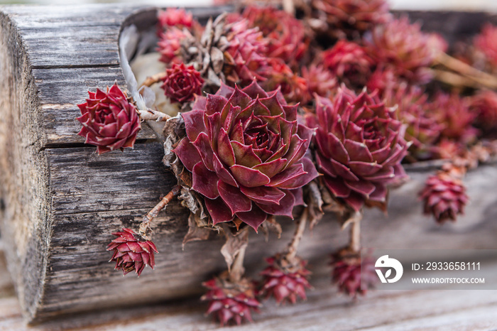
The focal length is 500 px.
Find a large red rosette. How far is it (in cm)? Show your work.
Location: (246, 154)
Endpoints: (216, 93), (277, 214)
Span in the image = sqrt((277 - 216)^2 + (214 - 93)^2) = 136 px
Physical span ≈ 6.3 cm
Depth = focal length * physical span / span in the image = 500 * 6.3 / 136 = 23.2 cm
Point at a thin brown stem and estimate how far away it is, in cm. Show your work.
Location: (297, 236)
Endpoints: (288, 260), (307, 209)
Span in the image = sqrt((307 - 288)^2 + (260 - 209)^2) = 54 px
Physical span ≈ 3.0 cm
Depth = focal length * physical span / span in the image = 500 * 3.0 / 54 = 27.8 cm
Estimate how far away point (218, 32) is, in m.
0.276
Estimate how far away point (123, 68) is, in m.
0.262
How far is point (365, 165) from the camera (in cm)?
25.4
